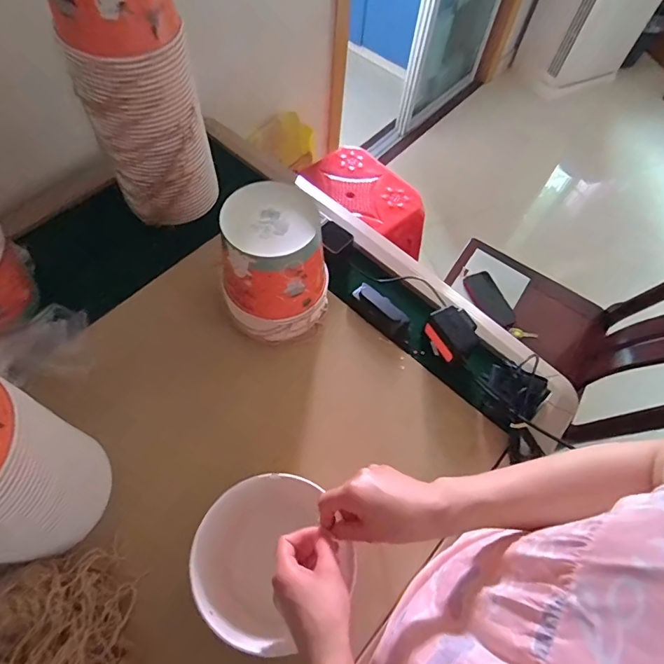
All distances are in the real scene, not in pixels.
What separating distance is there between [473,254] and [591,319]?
343 millimetres

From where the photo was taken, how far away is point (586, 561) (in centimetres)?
29.1

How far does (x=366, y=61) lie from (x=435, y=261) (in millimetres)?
1228

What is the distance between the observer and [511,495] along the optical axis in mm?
401

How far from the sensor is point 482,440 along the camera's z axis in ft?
2.112

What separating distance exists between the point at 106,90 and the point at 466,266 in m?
0.905

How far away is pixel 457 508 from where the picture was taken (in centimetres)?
40.7

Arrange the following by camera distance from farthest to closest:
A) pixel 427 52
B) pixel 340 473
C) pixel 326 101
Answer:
pixel 427 52 > pixel 326 101 > pixel 340 473

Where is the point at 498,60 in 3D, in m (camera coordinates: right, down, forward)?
(0.873, -1.424, 2.342)

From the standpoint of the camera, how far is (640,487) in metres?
0.375

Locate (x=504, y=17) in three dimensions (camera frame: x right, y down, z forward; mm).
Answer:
(863, -1571, 2232)

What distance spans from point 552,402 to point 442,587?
0.366 m

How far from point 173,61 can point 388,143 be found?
1.603 m

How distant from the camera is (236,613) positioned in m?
0.484

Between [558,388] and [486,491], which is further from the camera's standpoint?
[558,388]

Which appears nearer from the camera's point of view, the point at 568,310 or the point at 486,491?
the point at 486,491

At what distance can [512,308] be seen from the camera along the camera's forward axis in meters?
1.164

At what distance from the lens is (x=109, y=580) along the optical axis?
51.4 cm

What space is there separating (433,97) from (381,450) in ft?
6.689

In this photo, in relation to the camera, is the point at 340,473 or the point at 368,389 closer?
the point at 340,473

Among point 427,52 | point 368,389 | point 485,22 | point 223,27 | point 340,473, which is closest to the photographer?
point 340,473

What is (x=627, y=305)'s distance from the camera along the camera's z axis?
109.4 centimetres

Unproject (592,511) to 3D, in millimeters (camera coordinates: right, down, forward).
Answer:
(221, 153, 380)
